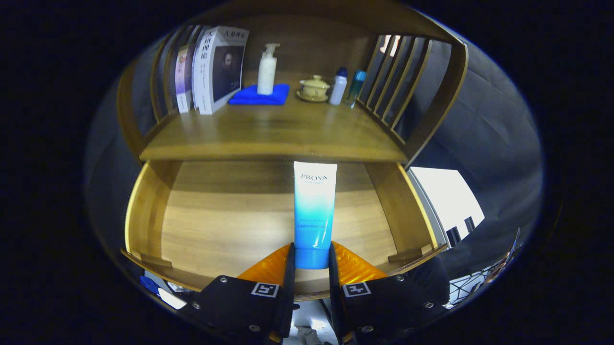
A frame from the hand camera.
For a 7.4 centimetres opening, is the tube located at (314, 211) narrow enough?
Yes.
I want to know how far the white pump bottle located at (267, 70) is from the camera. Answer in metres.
0.284 metres.
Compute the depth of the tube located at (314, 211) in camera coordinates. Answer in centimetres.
12.5 centimetres.
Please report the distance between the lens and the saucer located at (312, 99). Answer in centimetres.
36.1 centimetres.
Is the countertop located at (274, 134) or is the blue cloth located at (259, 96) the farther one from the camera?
The blue cloth.
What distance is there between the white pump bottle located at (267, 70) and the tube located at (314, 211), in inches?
15.3 inches.
